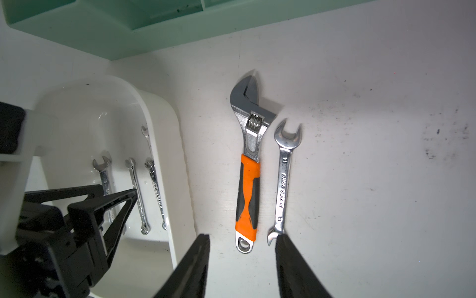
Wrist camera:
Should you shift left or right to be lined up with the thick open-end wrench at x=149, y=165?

left

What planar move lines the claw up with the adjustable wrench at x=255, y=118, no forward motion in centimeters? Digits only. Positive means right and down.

[1.7, -3.3]

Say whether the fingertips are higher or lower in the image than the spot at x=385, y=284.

higher

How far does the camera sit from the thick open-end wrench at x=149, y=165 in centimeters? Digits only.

23.3

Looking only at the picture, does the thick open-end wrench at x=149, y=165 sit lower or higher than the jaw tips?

higher

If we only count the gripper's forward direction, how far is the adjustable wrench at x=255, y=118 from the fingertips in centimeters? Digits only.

11.5

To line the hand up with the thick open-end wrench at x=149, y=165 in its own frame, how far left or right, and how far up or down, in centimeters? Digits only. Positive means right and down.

[-12.6, 3.5]

